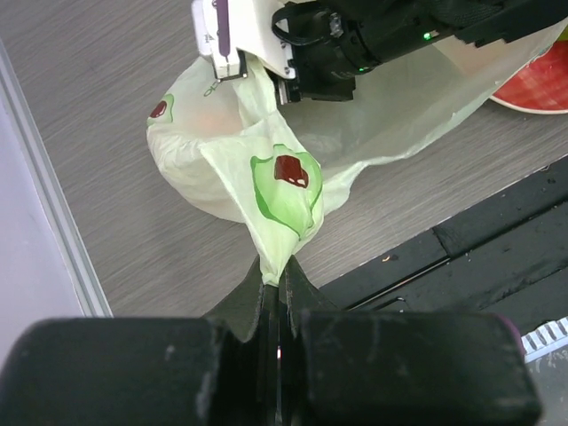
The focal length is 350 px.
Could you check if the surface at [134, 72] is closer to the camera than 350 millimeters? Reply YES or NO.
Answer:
NO
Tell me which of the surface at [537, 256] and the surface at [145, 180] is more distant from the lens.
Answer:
the surface at [145, 180]
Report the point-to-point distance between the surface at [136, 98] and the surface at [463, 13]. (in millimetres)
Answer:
421 millimeters
